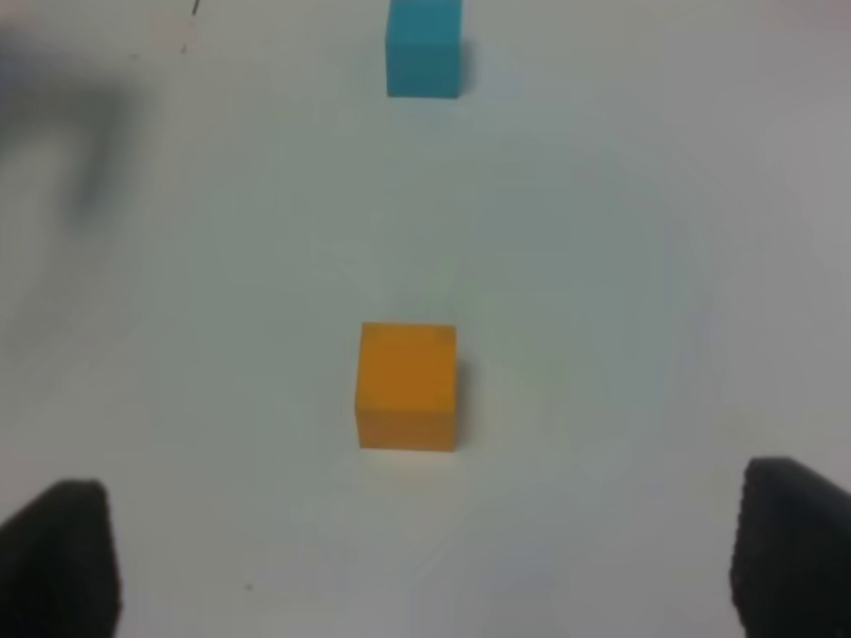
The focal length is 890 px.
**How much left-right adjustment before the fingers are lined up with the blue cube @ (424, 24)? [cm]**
About 3.0 cm to the right.

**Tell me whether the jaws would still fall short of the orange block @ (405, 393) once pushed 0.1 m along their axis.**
yes

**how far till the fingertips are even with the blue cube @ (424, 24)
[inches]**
I'd say 16.0 in.

